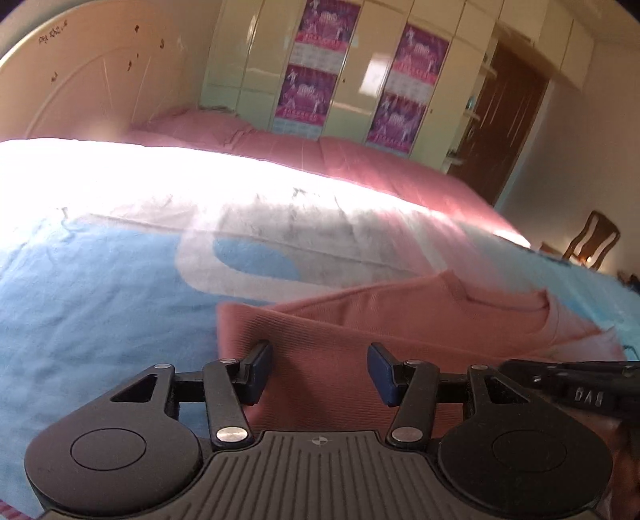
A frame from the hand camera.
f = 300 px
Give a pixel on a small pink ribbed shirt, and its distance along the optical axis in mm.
(400,320), 203 mm

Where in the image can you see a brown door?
(508,119)

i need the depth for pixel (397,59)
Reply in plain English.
The camera sees pixel (397,59) at a depth of 1697 mm.

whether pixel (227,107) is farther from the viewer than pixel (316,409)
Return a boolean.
true

